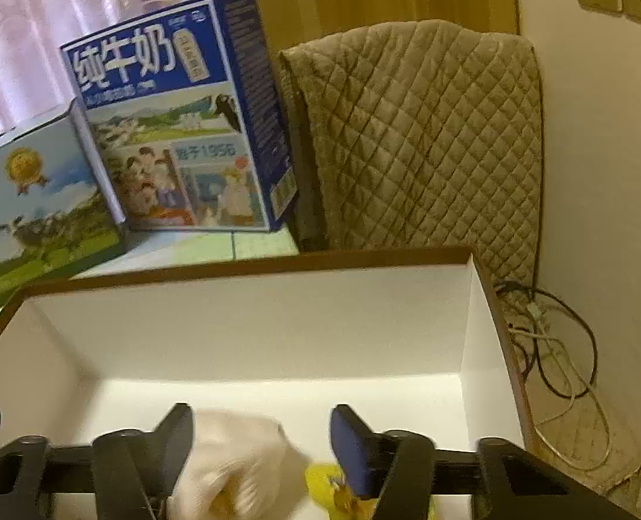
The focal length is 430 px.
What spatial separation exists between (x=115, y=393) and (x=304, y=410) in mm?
172

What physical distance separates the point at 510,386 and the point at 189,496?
0.17 metres

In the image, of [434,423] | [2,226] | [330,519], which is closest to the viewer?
[330,519]

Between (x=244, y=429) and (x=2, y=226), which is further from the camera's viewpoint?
(x=2, y=226)

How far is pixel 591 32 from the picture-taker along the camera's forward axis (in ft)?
1.59

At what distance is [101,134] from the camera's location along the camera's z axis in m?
0.49

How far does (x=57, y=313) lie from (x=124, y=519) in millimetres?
315

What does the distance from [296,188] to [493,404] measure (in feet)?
1.37

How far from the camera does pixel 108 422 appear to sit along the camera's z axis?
1.060 feet

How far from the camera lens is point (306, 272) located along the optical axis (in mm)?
274

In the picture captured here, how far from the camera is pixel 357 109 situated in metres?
0.58

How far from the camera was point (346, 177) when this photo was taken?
60.8 centimetres

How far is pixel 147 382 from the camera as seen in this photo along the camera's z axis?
0.35m

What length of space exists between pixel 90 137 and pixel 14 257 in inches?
7.16

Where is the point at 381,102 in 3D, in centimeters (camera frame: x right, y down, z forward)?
(8.8, -21.7, 57.9)

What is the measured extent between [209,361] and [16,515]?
28.8 centimetres

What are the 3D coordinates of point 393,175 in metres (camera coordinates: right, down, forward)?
(0.105, -0.120, 0.616)

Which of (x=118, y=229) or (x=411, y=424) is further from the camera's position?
(x=118, y=229)

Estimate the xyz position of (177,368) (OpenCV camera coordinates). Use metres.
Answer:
(-0.116, 0.088, 0.339)

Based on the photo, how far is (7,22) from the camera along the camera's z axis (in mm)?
987

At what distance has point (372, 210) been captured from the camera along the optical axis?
62.9 centimetres

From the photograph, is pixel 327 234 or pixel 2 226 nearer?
pixel 2 226

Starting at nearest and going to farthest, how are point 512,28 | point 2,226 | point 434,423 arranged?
point 434,423 < point 2,226 < point 512,28
